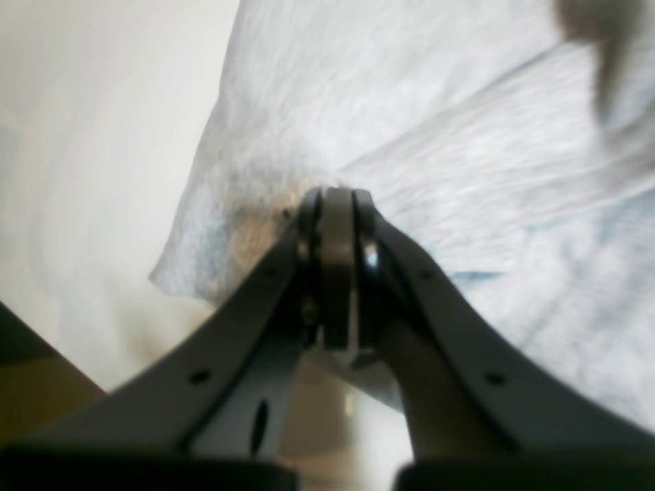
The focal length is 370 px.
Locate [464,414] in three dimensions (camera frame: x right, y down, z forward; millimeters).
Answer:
(21, 26, 56)

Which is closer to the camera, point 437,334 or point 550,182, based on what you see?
point 437,334

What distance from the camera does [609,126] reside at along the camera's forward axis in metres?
0.123

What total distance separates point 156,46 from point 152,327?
161mm

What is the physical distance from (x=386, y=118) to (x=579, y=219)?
0.253 feet

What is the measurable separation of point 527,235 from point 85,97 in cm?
26.8

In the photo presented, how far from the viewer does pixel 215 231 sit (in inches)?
6.51

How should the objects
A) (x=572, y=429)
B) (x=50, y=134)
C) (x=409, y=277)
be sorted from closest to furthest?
(x=572, y=429)
(x=409, y=277)
(x=50, y=134)

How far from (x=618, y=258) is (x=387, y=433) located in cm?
11.1

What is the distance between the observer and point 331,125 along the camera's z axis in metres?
0.145

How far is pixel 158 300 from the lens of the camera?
0.696ft

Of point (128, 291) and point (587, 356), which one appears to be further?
point (128, 291)

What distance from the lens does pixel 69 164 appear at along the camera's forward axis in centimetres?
24.8

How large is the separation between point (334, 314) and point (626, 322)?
0.107 m

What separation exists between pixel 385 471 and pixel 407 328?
0.366 ft

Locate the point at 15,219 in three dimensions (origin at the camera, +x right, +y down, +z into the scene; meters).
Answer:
(-0.217, -0.018, 0.270)

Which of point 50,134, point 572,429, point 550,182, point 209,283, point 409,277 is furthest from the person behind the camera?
point 50,134

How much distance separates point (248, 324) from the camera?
7.1cm

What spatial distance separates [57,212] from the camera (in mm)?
251

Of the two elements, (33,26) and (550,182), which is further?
(33,26)

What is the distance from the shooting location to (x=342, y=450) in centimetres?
16.5

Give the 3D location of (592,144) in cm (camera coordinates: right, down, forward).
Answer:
(9.2, -3.5, 12.4)

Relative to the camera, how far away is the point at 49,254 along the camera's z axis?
25.3 cm
